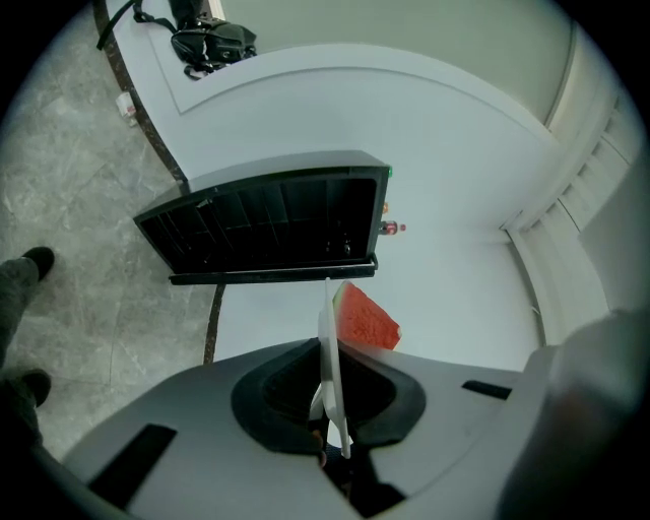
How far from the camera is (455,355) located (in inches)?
25.59

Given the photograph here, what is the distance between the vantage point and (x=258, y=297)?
996 millimetres

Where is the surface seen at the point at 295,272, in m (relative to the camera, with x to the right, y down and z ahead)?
(-0.124, 0.047, 0.628)

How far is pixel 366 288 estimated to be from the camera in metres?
0.925

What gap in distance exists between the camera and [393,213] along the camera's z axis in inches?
34.87

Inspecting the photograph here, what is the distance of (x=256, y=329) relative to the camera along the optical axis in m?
0.891

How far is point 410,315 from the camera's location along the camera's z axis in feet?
2.654

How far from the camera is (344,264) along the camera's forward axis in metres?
0.625

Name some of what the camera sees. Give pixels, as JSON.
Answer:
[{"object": "watermelon", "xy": [365, 317]}, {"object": "plate", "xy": [332, 349]}]

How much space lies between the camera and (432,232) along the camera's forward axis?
1.010 meters

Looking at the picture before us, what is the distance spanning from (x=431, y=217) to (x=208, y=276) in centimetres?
135.4

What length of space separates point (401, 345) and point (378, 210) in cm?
73.3

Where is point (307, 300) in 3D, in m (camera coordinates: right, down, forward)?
(-0.112, 0.244, 0.948)

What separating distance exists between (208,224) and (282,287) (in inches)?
23.26

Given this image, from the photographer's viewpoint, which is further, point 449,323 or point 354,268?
point 449,323

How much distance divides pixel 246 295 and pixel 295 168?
0.933m

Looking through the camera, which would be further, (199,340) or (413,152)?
(199,340)

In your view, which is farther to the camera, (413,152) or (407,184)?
(407,184)
